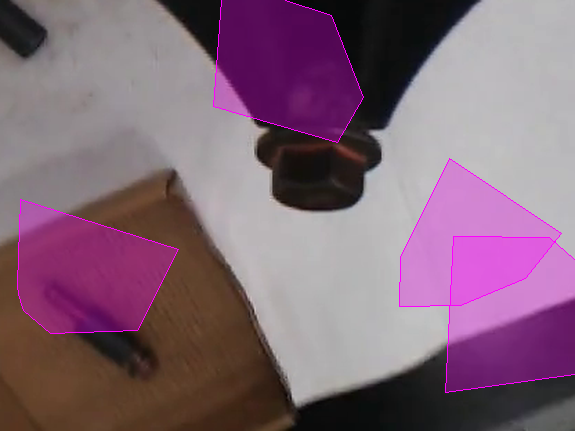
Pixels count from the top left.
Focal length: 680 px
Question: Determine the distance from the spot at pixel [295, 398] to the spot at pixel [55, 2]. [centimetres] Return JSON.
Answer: {"value_cm": 26.1}

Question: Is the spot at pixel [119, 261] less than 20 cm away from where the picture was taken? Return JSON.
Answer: {"value": false}

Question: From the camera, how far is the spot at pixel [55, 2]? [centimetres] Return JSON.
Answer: {"value_cm": 35.7}

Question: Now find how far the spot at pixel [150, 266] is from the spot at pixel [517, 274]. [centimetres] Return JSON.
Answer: {"value_cm": 22.3}

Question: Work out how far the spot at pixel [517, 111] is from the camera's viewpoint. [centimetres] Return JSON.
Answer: {"value_cm": 38.7}

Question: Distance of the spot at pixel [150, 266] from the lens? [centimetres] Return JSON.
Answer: {"value_cm": 39.7}

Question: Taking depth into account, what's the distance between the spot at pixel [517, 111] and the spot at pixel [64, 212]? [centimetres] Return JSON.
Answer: {"value_cm": 25.9}

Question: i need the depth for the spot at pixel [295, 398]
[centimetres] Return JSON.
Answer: {"value_cm": 43.0}

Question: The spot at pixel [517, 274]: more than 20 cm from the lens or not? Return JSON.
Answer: {"value": true}

